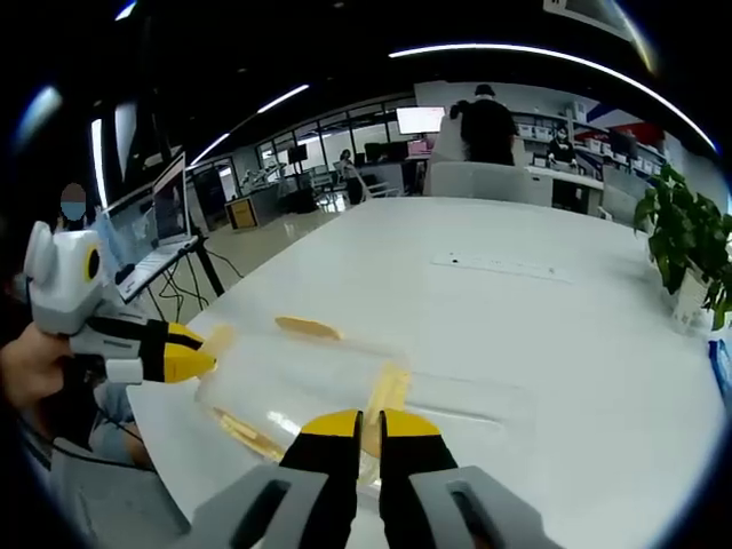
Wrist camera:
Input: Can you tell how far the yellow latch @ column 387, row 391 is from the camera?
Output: 12.9 centimeters.
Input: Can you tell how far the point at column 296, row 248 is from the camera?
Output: 68.8 centimeters.
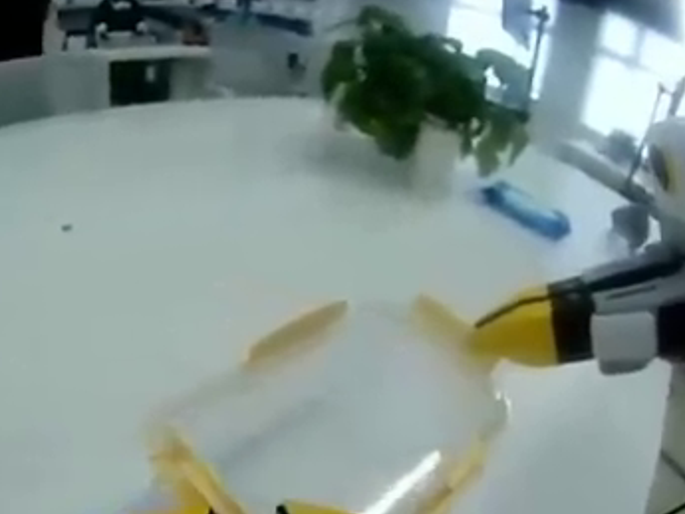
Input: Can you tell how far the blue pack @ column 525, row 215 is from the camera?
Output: 71.4 centimeters.
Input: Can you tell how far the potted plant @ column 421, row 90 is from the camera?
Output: 61.6 centimeters.
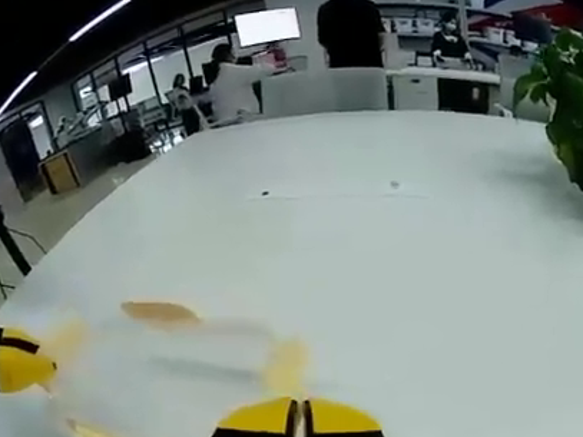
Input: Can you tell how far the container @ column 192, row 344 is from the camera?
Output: 25.3 centimeters.
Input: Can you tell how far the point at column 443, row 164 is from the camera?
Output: 51.0 centimeters.
